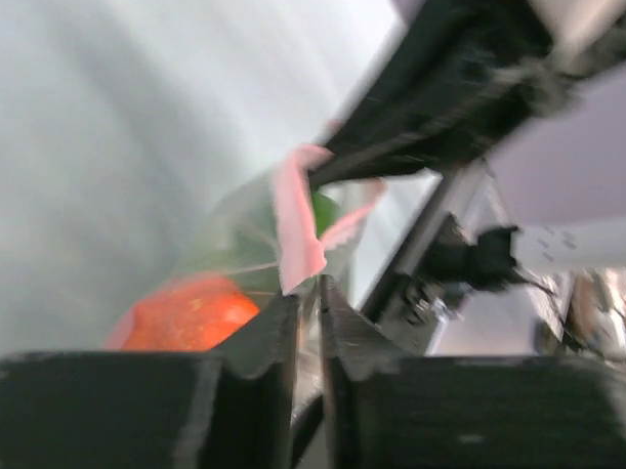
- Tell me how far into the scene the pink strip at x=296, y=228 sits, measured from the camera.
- Roughly 16.6 centimetres.
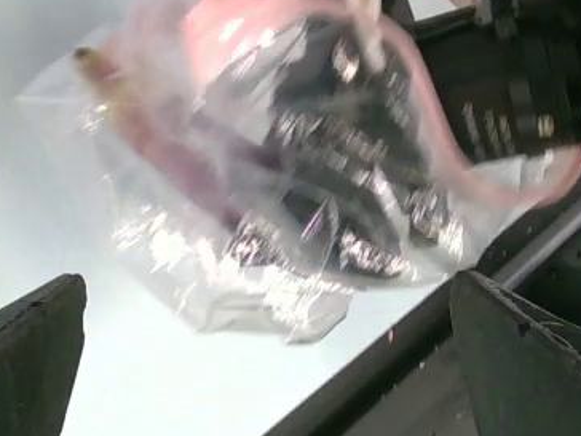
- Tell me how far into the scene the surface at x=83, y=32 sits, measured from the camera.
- Roughly 38.7 centimetres.
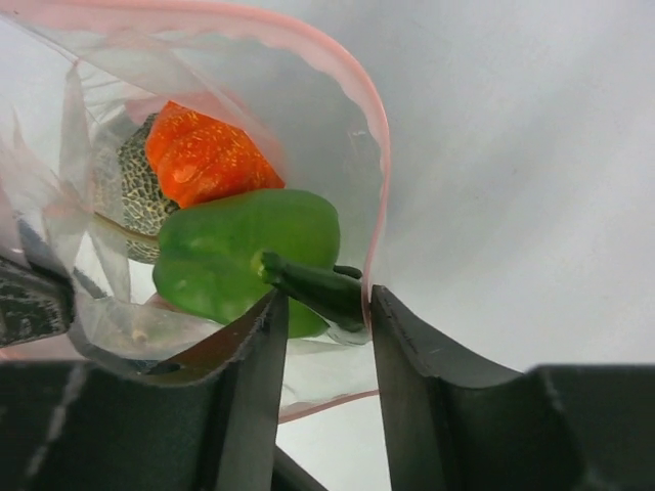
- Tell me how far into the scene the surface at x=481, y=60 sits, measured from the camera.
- Roughly 31.0 centimetres.
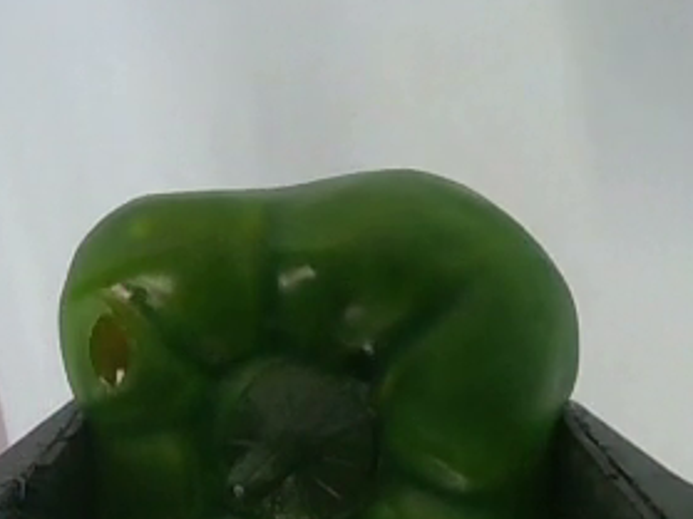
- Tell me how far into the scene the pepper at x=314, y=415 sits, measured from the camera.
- Roughly 12.0 centimetres.
